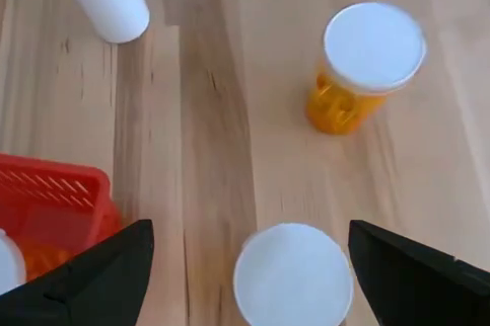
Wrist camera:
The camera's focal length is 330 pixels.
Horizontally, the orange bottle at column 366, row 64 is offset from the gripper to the right.
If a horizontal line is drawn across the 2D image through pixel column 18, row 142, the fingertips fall below it.
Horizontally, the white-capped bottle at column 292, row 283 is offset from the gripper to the right.
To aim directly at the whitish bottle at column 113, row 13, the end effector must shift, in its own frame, up.
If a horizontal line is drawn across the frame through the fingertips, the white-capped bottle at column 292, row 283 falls below it.
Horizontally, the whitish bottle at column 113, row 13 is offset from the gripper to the left.
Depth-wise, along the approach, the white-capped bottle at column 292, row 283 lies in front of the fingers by 0.5 centimeters.
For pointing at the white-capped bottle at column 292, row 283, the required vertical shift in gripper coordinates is down.
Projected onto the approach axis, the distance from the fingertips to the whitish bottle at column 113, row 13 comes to 13.3 centimeters.
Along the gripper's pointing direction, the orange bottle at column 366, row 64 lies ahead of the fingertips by 6.0 centimeters.
